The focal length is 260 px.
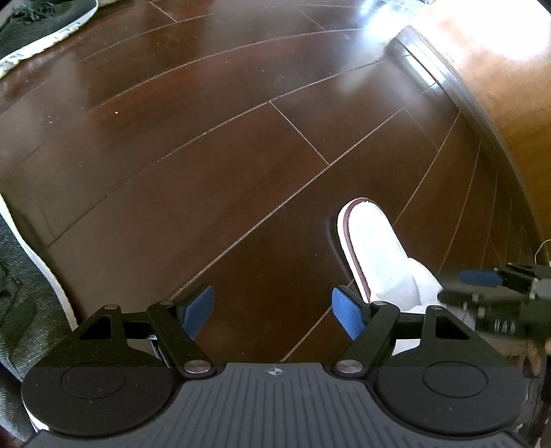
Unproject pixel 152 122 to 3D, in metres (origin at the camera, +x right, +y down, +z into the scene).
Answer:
(-0.136, -0.121, 0.247)

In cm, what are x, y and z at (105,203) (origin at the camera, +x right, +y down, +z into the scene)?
(-16.2, -2.8, 21.1)

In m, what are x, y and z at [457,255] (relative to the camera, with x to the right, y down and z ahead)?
(0.331, 0.042, 0.386)

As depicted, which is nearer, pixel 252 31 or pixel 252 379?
pixel 252 379

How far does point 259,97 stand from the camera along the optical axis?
1.005ft

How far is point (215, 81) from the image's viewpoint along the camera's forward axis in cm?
29.0

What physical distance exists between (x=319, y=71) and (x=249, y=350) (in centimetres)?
41.4

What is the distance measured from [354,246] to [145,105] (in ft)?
0.96

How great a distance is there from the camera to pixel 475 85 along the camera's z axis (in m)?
0.56

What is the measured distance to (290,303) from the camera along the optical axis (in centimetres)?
25.4

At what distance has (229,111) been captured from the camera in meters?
0.28

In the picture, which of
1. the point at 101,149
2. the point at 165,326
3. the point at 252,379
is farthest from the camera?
the point at 101,149

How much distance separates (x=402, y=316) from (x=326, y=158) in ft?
0.85

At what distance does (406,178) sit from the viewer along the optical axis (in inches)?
14.63

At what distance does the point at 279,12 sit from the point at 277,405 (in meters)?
0.60

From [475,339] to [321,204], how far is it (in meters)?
0.24

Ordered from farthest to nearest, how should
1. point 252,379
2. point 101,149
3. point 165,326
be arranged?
point 101,149, point 165,326, point 252,379

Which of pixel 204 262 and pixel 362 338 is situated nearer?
pixel 362 338

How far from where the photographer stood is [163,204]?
0.23 meters

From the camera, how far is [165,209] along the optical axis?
0.23 metres

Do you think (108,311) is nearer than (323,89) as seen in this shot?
Yes

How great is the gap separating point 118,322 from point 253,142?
249mm

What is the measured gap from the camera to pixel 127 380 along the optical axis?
0.165 feet
